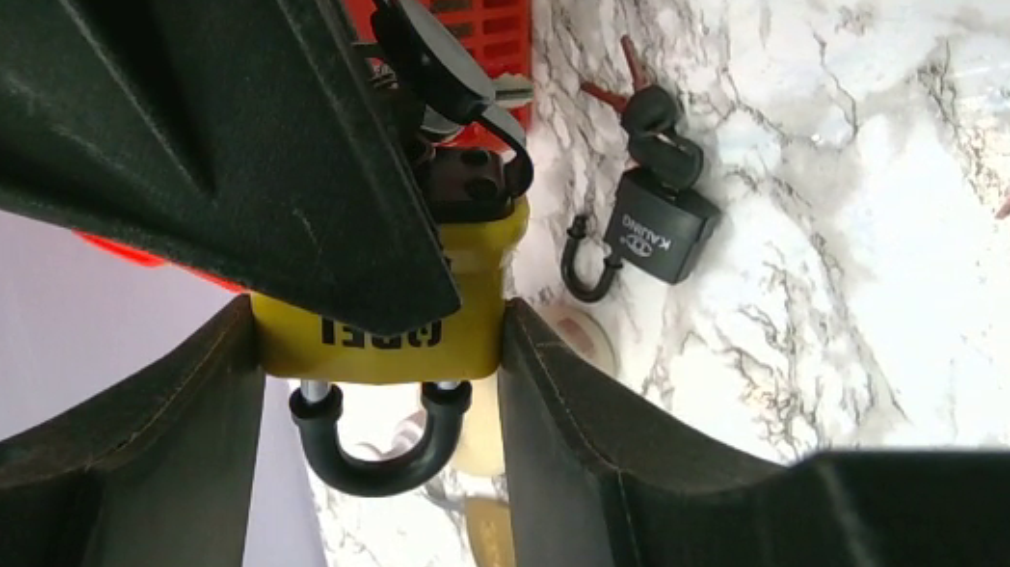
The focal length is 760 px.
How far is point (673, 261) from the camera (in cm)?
42.1
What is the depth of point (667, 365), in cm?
46.4
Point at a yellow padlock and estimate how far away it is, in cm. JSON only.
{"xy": [301, 344], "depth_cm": 13.3}
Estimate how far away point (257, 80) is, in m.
0.091
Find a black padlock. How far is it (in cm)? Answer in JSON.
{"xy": [662, 228], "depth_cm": 41.9}
